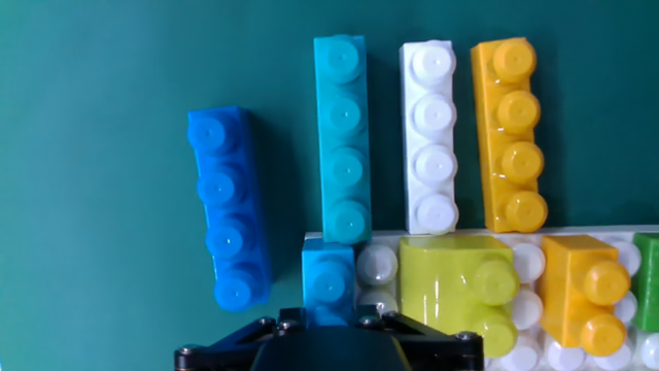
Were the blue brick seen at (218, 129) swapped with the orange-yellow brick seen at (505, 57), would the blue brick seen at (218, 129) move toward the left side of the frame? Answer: no
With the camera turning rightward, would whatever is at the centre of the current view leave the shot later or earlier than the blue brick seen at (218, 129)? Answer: later
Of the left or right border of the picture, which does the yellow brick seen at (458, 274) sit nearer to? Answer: right
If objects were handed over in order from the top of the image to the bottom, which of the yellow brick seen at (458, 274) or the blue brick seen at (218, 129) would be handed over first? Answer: the blue brick
